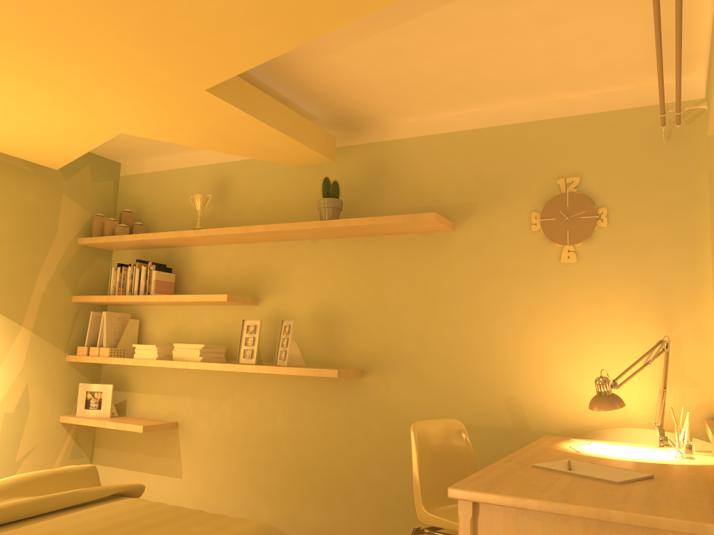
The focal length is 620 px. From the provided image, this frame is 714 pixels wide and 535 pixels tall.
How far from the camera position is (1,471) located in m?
3.74

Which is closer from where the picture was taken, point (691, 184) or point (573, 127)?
point (691, 184)

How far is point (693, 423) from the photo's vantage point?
8.89ft

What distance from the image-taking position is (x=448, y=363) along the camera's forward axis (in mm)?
3252

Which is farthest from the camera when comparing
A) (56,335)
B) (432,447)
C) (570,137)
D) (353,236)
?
(56,335)

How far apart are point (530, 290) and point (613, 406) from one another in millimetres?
824

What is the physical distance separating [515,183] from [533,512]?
199cm

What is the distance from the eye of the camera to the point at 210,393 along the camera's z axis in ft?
12.9

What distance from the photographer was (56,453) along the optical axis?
4074 millimetres

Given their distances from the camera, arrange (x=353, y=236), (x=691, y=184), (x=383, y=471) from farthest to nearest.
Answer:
1. (x=353, y=236)
2. (x=383, y=471)
3. (x=691, y=184)

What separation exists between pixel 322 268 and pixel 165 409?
1.47 m

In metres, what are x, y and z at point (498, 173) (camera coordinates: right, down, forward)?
(0.75, -0.50, 3.27)

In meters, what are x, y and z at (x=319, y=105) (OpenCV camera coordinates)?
(-0.20, -0.89, 3.39)

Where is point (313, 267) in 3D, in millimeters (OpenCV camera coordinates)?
(-262, 2, 3718)

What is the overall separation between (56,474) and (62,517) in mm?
429

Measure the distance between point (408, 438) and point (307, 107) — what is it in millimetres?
1883

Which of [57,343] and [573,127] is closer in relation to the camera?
[573,127]

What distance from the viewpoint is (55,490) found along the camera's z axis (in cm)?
262

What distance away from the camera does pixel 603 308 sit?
294cm

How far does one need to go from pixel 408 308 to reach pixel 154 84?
5.60 feet

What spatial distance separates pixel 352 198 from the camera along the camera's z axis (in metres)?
3.66

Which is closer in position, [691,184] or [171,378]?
[691,184]

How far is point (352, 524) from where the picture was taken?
3372 millimetres
